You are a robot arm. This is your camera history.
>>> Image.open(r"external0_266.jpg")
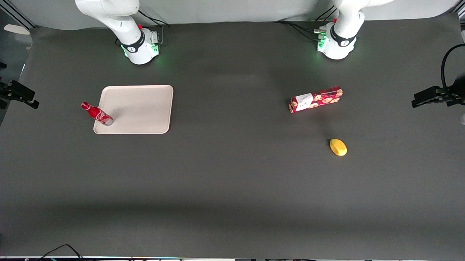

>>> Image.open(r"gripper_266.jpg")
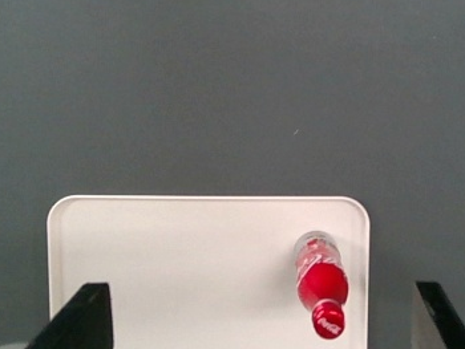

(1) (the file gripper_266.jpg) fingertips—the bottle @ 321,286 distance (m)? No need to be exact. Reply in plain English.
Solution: The bottle @ 321,286 is located 0.33 m from the end effector's fingertips.
